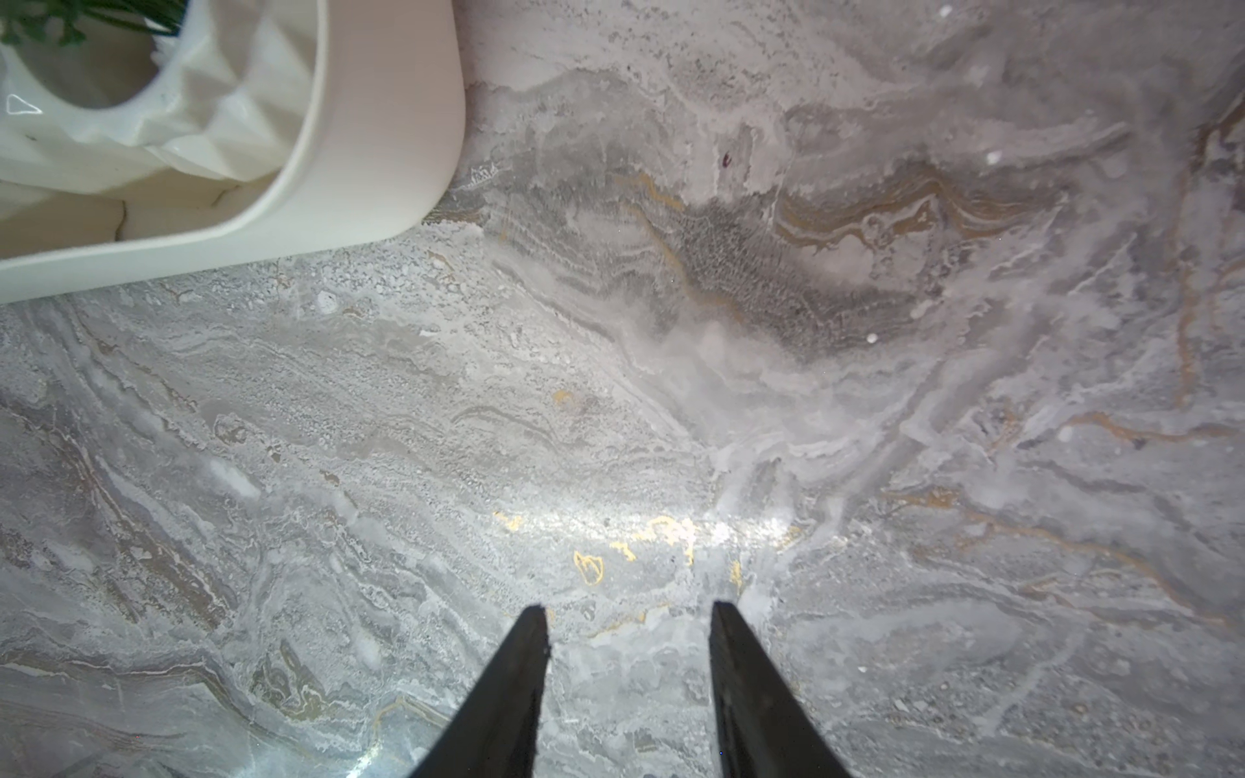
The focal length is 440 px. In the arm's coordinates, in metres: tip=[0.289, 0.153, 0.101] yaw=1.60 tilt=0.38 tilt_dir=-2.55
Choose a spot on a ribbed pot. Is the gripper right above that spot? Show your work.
Ribbed pot: at (222, 100)
Going straight down, the gripper lands at: (671, 478)
Offset right in the picture ≈ -0.107 m
Offset up in the picture ≈ 0.113 m
Picture right, in the arm's axes = (cos(yaw), sin(yaw)) = (cos(1.60), sin(1.60)) = (-0.029, 1.000)
Picture up, in the arm's axes = (-sin(yaw), cos(yaw)) = (-1.000, -0.029)
Move = offset right × picture right + offset up × picture up = -0.107 × (-0.029, 1.000) + 0.113 × (-1.000, -0.029) = (-0.110, -0.110) m
Target = tip + move = (0.289, 0.153) + (-0.110, -0.110) = (0.179, 0.043) m
Length of the move = √((-0.110)² + (-0.110)²) = 0.156 m
Lined up (within 0.02 m)? 0.156 ≥ 0.02, so no
